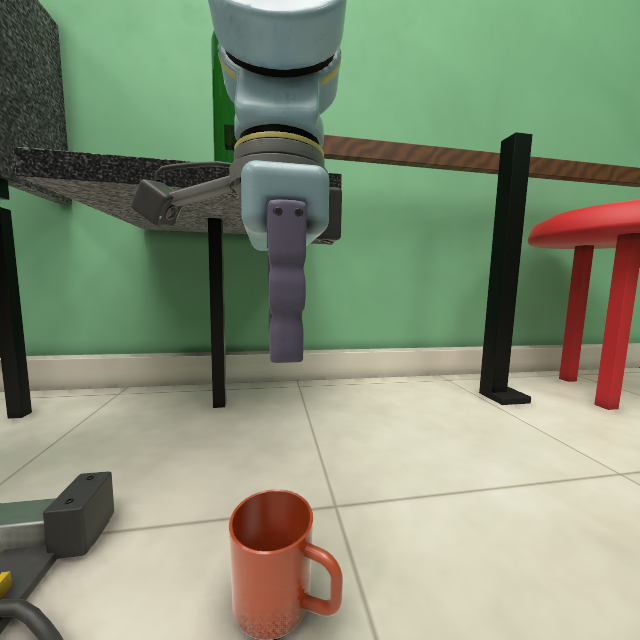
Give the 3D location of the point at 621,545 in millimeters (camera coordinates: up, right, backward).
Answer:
(-280, 374, -374)

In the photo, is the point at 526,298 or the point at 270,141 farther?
the point at 526,298

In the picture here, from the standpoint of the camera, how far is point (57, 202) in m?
0.82

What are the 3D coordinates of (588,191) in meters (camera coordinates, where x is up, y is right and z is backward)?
(0.478, 0.998, -1.120)

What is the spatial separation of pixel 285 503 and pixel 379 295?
2.607ft

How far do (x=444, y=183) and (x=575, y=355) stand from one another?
0.72m

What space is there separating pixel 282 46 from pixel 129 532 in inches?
20.50

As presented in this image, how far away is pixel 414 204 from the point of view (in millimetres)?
1012

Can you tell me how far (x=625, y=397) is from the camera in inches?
34.60

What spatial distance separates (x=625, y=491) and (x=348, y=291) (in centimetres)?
75.4

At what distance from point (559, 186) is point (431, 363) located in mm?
802

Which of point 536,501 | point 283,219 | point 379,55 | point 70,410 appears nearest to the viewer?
point 283,219

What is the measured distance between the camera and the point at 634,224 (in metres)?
0.68

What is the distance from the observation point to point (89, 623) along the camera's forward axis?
0.28m

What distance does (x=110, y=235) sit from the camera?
86.8 centimetres

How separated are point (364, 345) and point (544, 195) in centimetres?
85.2

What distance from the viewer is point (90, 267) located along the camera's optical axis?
2.851 feet

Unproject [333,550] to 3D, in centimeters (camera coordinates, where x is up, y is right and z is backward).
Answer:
(-27.5, 1.6, -35.9)

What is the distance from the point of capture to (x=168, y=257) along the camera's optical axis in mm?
901

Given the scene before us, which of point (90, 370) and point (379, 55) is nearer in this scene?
point (90, 370)

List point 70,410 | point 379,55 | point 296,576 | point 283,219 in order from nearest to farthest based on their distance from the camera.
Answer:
point 283,219, point 296,576, point 70,410, point 379,55

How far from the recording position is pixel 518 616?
0.956 ft
